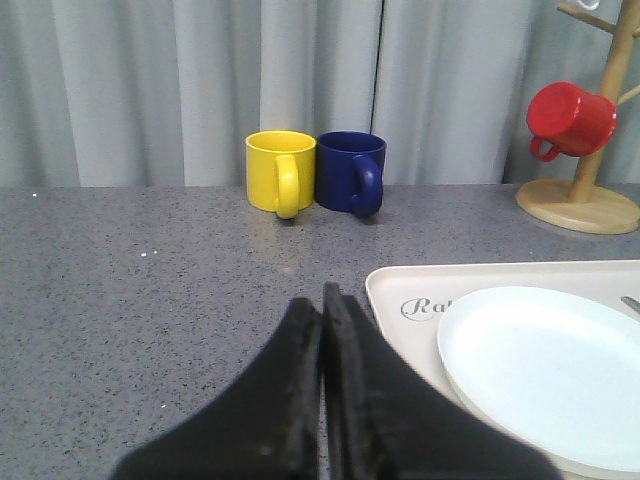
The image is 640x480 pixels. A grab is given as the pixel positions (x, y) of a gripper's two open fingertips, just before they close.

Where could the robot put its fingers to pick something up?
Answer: [[456, 415], [483, 395]]

